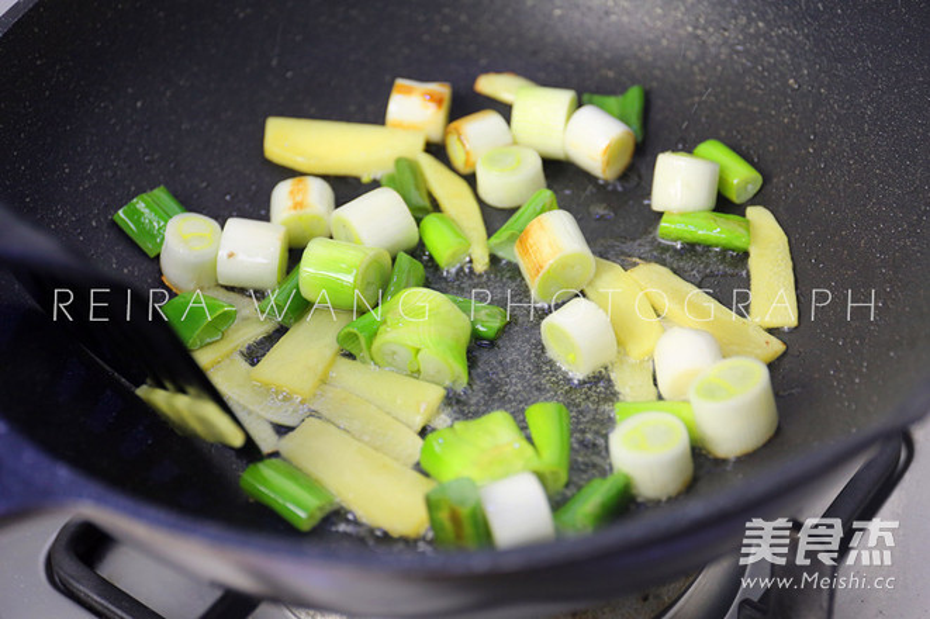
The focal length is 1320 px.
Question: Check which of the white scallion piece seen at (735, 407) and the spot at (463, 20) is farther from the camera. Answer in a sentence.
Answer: The spot at (463, 20) lies farther out.

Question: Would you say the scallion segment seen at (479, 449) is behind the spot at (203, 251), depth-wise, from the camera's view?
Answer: no

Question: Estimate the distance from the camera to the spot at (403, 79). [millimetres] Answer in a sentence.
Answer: Its depth is about 426 mm.

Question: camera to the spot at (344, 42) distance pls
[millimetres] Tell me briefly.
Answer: 423 mm, roughly.

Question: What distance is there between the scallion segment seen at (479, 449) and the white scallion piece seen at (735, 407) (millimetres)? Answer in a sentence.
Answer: The distance is about 62 mm.

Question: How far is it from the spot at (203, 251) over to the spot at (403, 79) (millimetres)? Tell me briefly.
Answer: Just about 95 mm.

